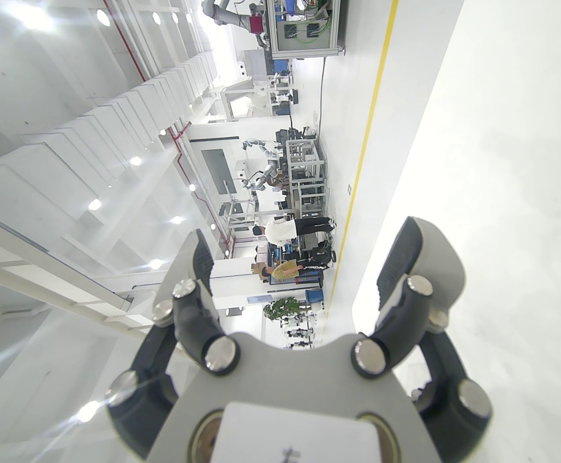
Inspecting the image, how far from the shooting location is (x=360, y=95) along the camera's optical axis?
86.15 inches

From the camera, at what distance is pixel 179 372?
18.571 feet

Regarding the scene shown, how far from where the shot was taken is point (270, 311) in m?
6.100

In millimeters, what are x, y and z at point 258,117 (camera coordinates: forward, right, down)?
(6680, -1327, -3406)

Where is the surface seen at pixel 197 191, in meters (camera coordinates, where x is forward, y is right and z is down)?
(7.164, -3.698, -0.924)

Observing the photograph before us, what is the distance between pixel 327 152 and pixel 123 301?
19.644ft

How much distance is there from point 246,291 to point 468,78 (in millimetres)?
6296

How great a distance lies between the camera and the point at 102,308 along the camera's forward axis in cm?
446.5

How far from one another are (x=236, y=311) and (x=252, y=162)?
18.519ft

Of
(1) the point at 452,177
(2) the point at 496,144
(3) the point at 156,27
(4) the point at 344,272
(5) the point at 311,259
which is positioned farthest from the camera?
(3) the point at 156,27

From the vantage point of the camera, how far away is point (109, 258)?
14.929 feet

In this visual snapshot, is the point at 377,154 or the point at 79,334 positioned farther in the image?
the point at 79,334

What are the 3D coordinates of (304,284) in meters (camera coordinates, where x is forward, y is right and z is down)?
(6.084, 0.217, 2.126)

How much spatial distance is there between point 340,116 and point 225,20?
77.12 inches

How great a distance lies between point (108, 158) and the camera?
11.866 ft

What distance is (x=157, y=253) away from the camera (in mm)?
5653

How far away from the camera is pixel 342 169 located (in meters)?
3.065

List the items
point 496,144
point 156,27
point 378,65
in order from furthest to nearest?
point 156,27, point 378,65, point 496,144

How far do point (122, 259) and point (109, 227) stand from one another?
3.630 feet

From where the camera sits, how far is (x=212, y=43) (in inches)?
246.01

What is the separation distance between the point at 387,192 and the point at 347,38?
206.8 cm

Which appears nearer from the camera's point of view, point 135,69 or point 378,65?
point 378,65

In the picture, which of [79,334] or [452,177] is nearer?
[452,177]
